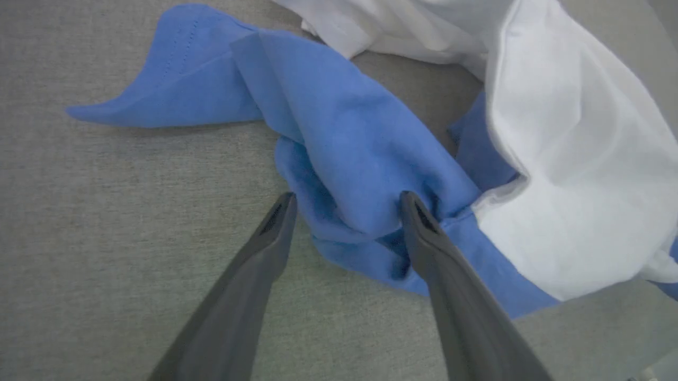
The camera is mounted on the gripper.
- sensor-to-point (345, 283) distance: 0.152 metres.
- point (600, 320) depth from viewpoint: 0.201 metres.
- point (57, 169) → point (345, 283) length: 0.164 metres.
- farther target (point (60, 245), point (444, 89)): Point (444, 89).
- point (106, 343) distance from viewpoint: 0.117 metres.
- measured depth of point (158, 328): 0.124 metres.
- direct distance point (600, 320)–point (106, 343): 0.340 metres.
